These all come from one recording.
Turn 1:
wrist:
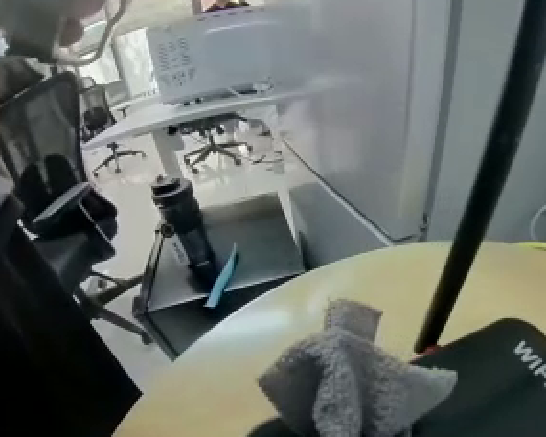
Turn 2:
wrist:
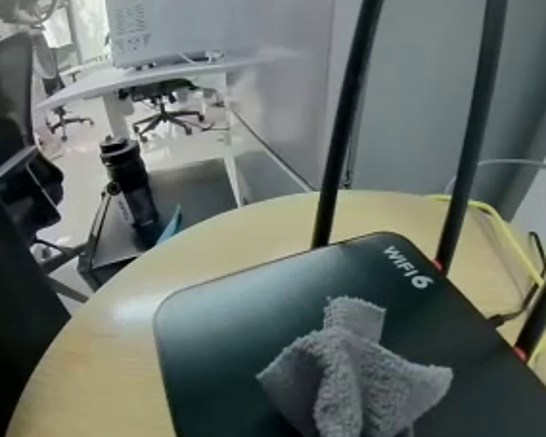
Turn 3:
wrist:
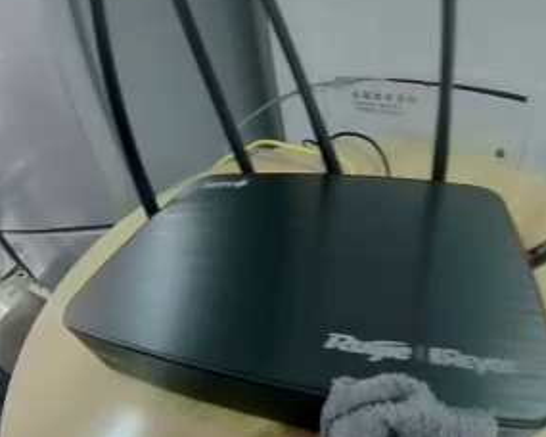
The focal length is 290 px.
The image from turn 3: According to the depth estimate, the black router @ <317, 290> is 0.123 m from the camera.
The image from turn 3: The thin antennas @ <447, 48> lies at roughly 0.164 m from the camera.
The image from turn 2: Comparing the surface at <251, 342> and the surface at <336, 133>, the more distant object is the surface at <336, 133>.
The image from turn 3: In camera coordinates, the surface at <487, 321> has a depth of 0.088 m.
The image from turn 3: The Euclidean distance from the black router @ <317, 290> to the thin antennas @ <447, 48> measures 0.176 m.
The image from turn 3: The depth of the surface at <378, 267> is 0.127 m.
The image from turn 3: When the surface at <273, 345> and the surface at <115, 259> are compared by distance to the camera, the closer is the surface at <273, 345>.
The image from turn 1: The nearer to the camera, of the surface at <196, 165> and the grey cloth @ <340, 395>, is the grey cloth @ <340, 395>.
